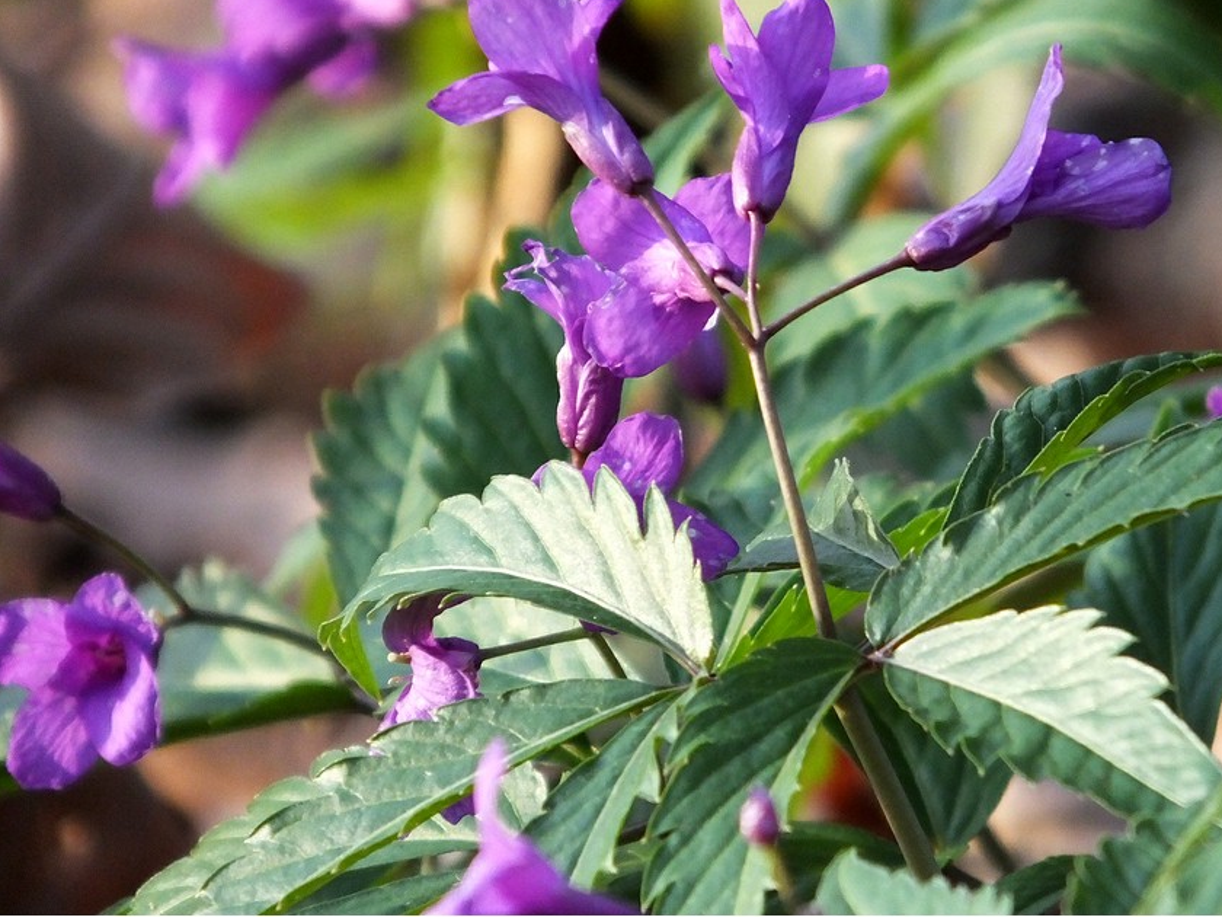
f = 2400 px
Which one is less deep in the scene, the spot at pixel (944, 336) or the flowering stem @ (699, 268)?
The flowering stem @ (699, 268).
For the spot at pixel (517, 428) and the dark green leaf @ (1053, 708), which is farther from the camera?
The spot at pixel (517, 428).
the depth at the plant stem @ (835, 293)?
6.7in.
